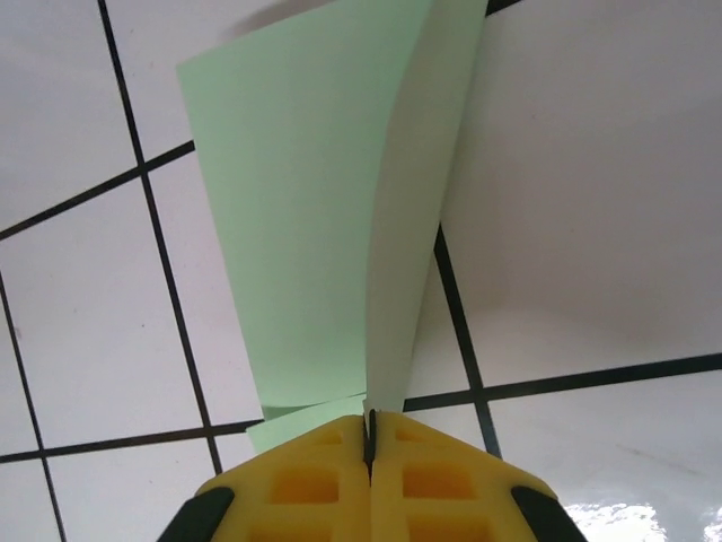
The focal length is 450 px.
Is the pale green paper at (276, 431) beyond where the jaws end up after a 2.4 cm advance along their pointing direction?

yes

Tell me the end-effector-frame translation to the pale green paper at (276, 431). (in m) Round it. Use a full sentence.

You'd move 0.03 m to the left, 0.04 m down and 0.04 m forward.

